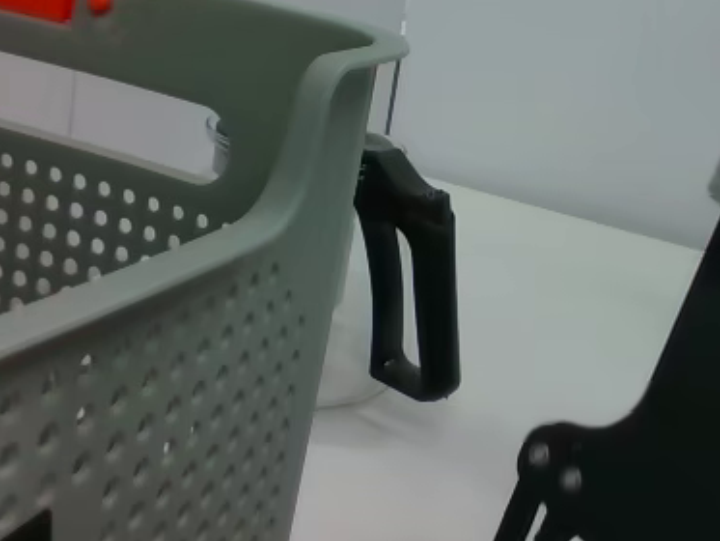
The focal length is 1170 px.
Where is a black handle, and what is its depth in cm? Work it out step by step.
Position in the image: (398, 201)
Edge pixels: (403, 152), (411, 397)
Size in the image = √((411 − 403)² + (397 − 152)²) = 245 px
True size ≈ 10.6 cm
Depth = focal length × true size / size in the image = 1170 × 10.6 / 245 = 50.6 cm
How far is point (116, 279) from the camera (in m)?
0.222
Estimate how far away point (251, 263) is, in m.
0.272
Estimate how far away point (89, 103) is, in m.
0.604
